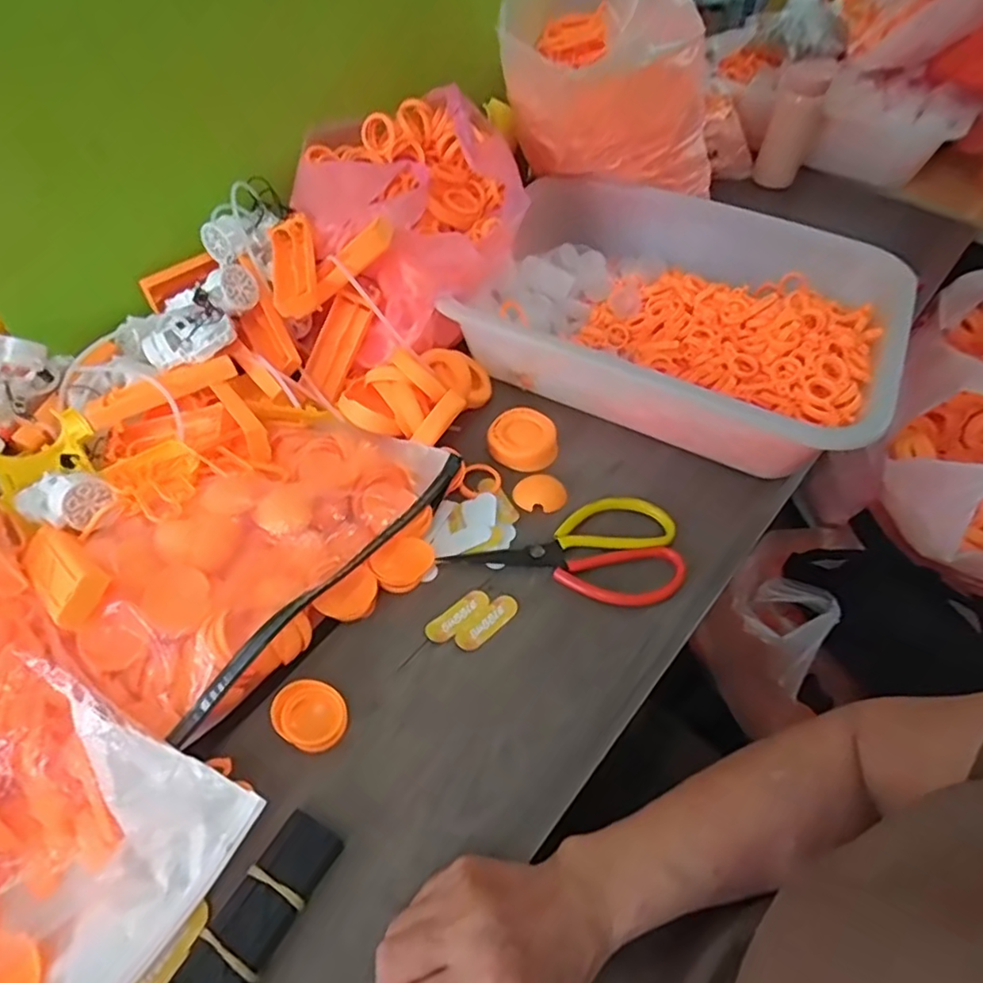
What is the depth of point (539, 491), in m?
0.496
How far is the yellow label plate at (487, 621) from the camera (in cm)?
42.9
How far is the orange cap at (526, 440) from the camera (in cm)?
53.0
